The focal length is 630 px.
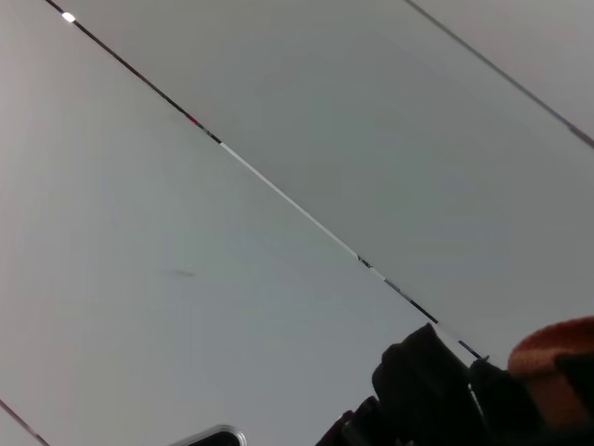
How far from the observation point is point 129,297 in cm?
76.4

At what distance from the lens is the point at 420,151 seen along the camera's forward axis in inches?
23.54

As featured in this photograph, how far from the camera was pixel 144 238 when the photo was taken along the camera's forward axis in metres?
0.789

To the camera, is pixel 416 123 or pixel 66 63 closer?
pixel 416 123

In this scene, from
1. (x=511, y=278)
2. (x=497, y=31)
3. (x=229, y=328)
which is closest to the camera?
(x=497, y=31)

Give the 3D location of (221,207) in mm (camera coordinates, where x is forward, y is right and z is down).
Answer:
(817, -97, -20)

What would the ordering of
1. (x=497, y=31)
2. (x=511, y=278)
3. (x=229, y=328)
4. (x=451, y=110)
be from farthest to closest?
1. (x=229, y=328)
2. (x=511, y=278)
3. (x=451, y=110)
4. (x=497, y=31)

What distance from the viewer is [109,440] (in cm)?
71.1

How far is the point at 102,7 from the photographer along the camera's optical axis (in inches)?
31.52

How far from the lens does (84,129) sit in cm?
82.5

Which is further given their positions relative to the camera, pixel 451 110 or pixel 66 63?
pixel 66 63

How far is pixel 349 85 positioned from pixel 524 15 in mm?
198

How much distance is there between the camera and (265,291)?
0.791m

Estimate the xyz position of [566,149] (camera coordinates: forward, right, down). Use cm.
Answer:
(48.5, 20.6, -5.6)

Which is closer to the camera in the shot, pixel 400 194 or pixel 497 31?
pixel 497 31

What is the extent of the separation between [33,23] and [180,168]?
0.283 m

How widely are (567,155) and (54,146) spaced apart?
607 millimetres

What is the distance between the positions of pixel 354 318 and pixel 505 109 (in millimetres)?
377

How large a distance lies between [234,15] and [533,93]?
31.0 cm

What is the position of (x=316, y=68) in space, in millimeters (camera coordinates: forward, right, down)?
(611, 19, -148)

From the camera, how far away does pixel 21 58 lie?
0.845 metres

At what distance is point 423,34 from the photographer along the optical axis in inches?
19.56

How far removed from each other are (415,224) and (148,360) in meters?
0.342
